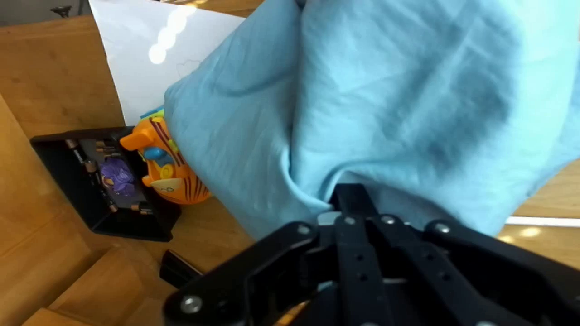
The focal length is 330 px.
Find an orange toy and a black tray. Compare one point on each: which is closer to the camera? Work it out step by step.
Orange toy: at (181, 185), depth ≈ 37.4 cm
Black tray: at (68, 180), depth ≈ 49.1 cm
Compare the depths: 37.4 < 49.1
Answer: orange toy
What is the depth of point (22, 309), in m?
0.541
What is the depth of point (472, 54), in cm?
13.5
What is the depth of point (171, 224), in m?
0.473
